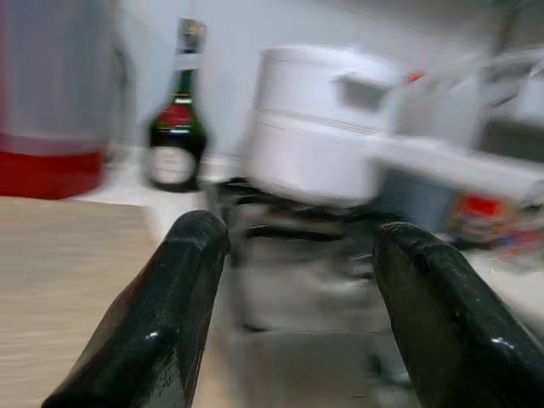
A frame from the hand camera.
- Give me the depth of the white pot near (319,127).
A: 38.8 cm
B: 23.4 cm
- A: 38.8 cm
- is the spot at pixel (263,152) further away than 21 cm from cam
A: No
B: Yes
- B: Yes
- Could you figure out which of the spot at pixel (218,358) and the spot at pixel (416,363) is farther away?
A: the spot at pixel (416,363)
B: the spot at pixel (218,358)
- B: the spot at pixel (218,358)
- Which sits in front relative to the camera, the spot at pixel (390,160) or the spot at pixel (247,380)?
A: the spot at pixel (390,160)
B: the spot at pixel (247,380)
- B: the spot at pixel (247,380)
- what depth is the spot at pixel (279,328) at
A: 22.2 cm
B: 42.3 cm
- A: 22.2 cm
